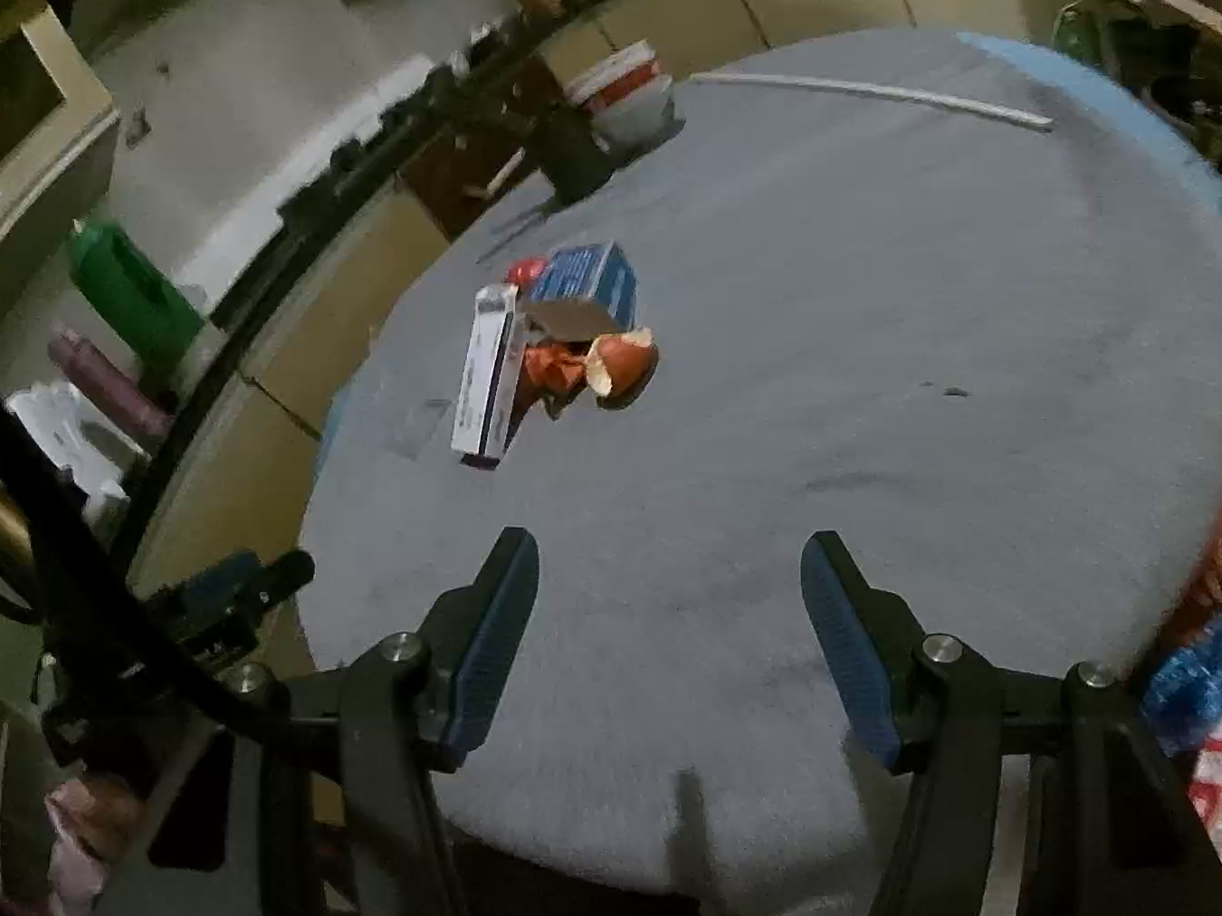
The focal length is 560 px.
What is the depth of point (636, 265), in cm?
43.9
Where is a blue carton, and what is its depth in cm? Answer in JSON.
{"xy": [586, 291], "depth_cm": 36.6}
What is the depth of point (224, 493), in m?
0.539
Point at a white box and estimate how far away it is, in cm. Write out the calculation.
Pixel: (495, 348)
Endpoints: (475, 456), (507, 284)
Size in the image = √((507 - 475)² + (456 - 284)²) = 175 px
True size ≈ 12.3 cm
Distance from the camera = focal length · true size / size in the image = 560 · 12.3 / 175 = 39.4 cm
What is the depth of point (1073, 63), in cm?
32.4
